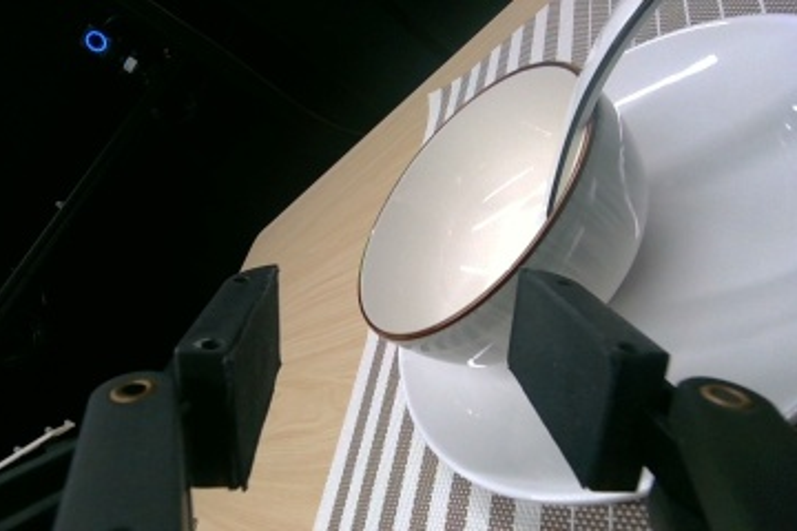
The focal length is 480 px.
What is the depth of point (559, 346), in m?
0.083
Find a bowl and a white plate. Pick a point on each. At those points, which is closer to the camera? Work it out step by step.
Bowl: pixel (485, 215), depth ≈ 21.6 cm
White plate: pixel (713, 89), depth ≈ 18.1 cm
Comparison: 18.1 < 21.6
Closer to the camera: white plate
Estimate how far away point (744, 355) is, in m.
0.133
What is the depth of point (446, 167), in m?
0.224
